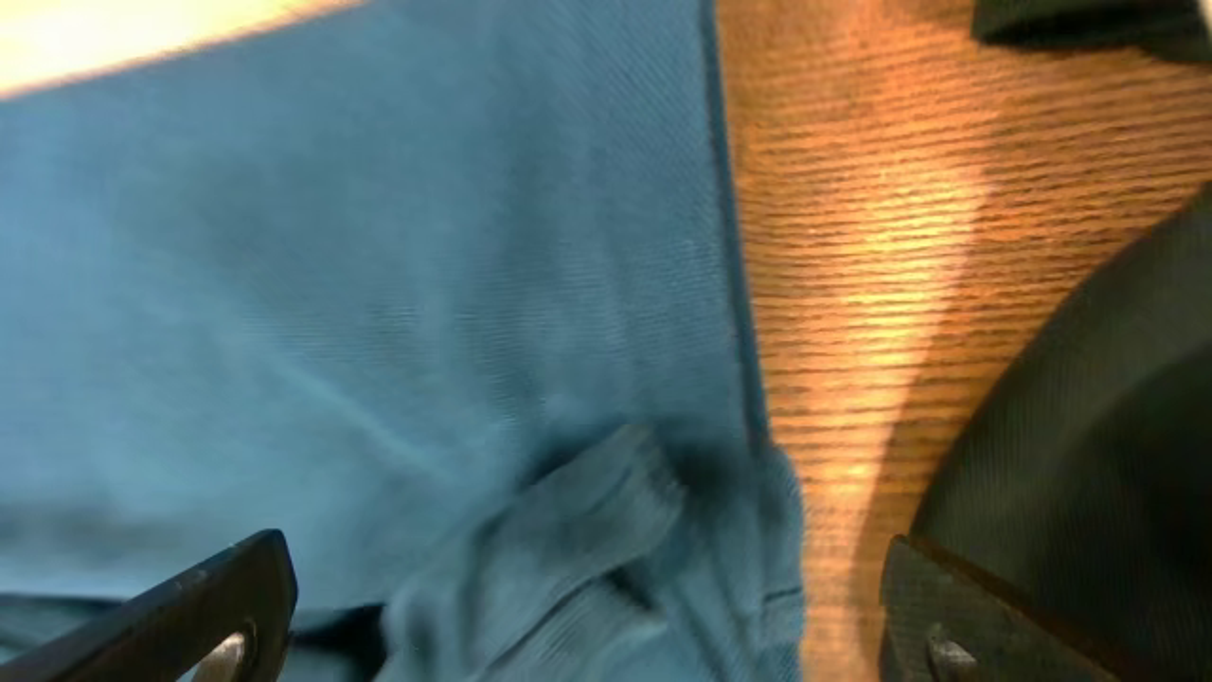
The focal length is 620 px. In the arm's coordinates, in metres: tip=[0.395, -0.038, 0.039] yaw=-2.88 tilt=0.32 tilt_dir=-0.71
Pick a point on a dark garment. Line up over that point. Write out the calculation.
Dark garment: at (372, 277)
Going straight down, the gripper lands at: (636, 461)
Gap right in the picture ≈ -0.066 m
Gap up in the picture ≈ 0.040 m
Picture right, in the arm's axes = (cos(yaw), sin(yaw)) = (cos(-2.88), sin(-2.88)) = (-0.966, -0.259)
Picture up, in the arm's axes = (-sin(yaw), cos(yaw)) = (0.259, -0.966)
Move = gap right · picture right + gap up · picture up = -0.066 · (-0.966, -0.259) + 0.040 · (0.259, -0.966) = (0.074, -0.022) m
New position = tip + move = (0.395, -0.038) + (0.074, -0.022) = (0.469, -0.060) m
Length of the move = √(0.074² + (-0.022)²) = 0.077 m
Lined up to begin with (within 0.02 m)? 0.077 ≥ 0.02, so no
